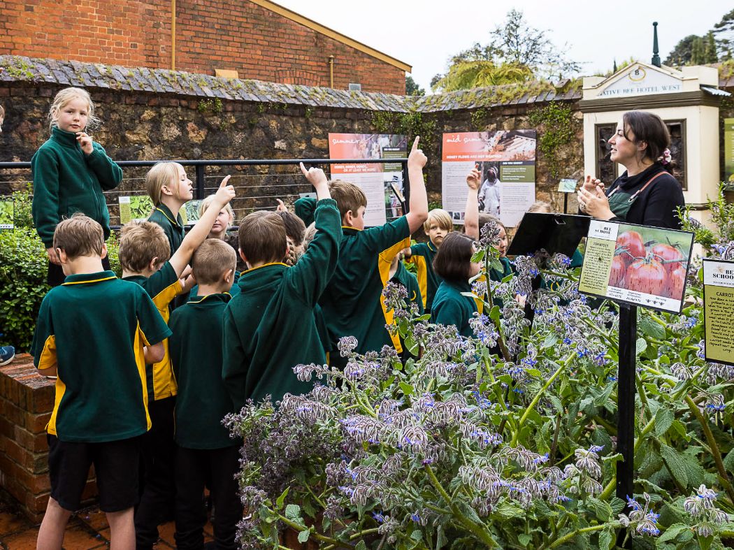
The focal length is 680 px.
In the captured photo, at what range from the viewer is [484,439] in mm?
1515

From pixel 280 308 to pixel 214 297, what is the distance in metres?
0.48

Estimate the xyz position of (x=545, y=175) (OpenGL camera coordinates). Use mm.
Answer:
(2530, 1416, -9656)

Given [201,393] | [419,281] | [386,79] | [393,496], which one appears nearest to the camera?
[393,496]

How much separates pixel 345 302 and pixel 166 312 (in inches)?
34.6

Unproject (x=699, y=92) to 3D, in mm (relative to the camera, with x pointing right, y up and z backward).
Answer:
(3924, 2154, -8047)

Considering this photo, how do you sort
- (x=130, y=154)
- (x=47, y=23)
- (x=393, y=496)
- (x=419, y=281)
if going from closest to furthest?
(x=393, y=496), (x=419, y=281), (x=130, y=154), (x=47, y=23)

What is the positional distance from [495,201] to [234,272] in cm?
723

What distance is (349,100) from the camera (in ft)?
33.6

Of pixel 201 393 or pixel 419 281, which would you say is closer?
pixel 201 393

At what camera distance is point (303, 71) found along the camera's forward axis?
1795cm

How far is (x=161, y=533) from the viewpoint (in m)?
3.40

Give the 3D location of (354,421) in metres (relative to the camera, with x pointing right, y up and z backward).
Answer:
(-0.03, -0.34, -1.61)

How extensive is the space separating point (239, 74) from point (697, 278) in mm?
15583

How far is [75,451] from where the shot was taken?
2771 millimetres

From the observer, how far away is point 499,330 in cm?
215

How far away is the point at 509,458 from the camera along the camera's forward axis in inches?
61.8

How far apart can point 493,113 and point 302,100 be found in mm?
2818

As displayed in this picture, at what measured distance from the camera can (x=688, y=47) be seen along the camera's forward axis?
139 ft

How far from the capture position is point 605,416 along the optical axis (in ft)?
6.88

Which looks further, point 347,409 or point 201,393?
point 201,393

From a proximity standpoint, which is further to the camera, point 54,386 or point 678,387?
point 54,386

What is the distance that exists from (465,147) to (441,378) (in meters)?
8.88
